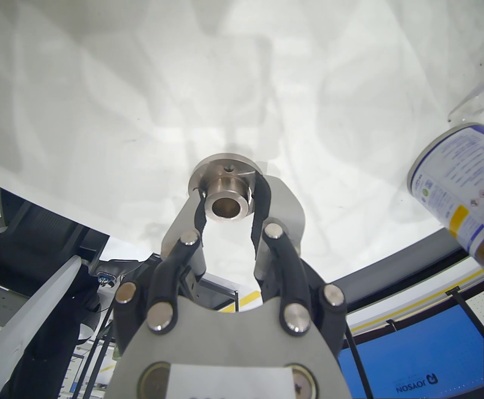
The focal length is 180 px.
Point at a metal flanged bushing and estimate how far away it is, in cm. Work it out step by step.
Pixel: (225, 178)
Edge pixels: (215, 220), (230, 154)
Apparent size = √((230 - 215)² + (220 - 154)²) = 68 px
Physical size ≈ 4.7 cm
Depth = focal length × physical size / apparent size = 180 × 4.7 / 68 = 12.4 cm
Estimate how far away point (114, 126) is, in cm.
10.9
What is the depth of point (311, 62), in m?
0.087
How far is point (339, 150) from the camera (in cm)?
11.5
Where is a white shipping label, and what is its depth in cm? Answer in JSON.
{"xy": [189, 381], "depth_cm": 4.3}
